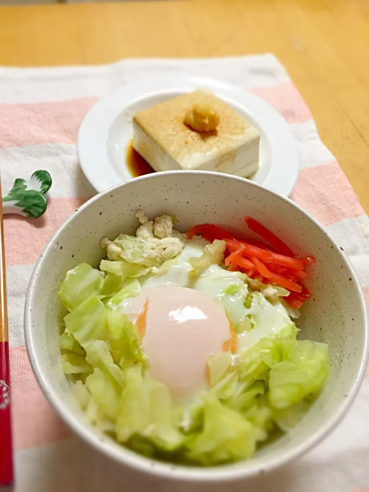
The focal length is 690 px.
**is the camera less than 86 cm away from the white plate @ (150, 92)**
yes

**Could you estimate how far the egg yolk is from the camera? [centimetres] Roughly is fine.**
30

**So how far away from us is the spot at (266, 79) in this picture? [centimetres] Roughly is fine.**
54

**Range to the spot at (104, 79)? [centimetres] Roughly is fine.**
52

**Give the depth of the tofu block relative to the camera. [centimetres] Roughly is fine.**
43

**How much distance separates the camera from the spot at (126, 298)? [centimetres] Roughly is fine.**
31

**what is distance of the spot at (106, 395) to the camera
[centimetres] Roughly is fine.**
28

